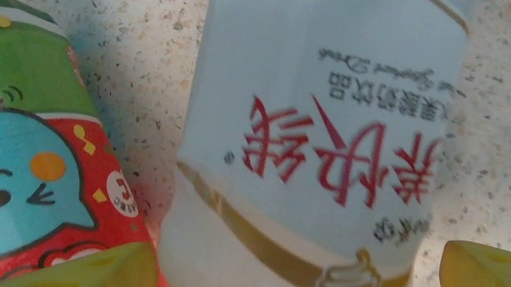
If the robot's rightward approach in the camera view was meant to end in line with the colourful-labelled bottle at pixel 45,171, which error did it make, overshot or stopped short?
a. overshot b. stopped short
a. overshot
A laser rangefinder at the camera fires one pulse that strikes both the white-labelled bottle at pixel 318,134 and the colourful-labelled bottle at pixel 45,171. Does the reflection off the white-labelled bottle at pixel 318,134 come back earlier?
a. yes b. no
a. yes
Which way should the colourful-labelled bottle at pixel 45,171 slide to get closer to the centre of the photo, right or left?
a. left b. right
b. right
Assuming the white-labelled bottle at pixel 318,134 and the colourful-labelled bottle at pixel 45,171 were identical in real size, which would cover more pixels, the colourful-labelled bottle at pixel 45,171 or the white-labelled bottle at pixel 318,134?
a. the white-labelled bottle b. the colourful-labelled bottle
a. the white-labelled bottle
